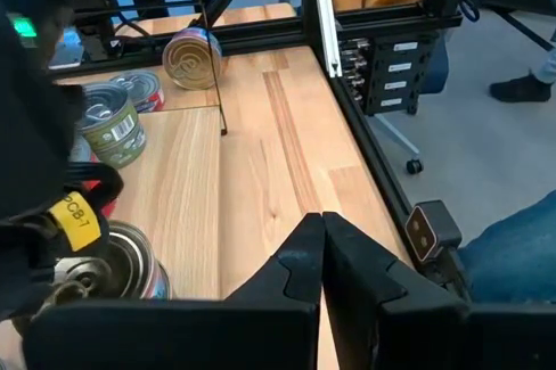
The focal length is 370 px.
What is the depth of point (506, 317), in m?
0.03
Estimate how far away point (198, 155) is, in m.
0.42
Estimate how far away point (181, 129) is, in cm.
44.7
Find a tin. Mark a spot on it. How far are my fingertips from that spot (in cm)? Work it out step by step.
Where the fingertips would meet: pixel (319, 233), depth ≈ 11.0 cm
Tin: pixel (189, 66), depth ≈ 54.9 cm
Ahead = object depth − fingertip depth = 54.9 − 11.0 = 43.9 cm
Right of the fingertips ≈ -15.3 cm
Down from the fingertips ≈ -17.2 cm
Distance = √(ahead² + right² + down²) = √(43.9² + (-15.3)² + (-17.2)²) = 49.6 cm
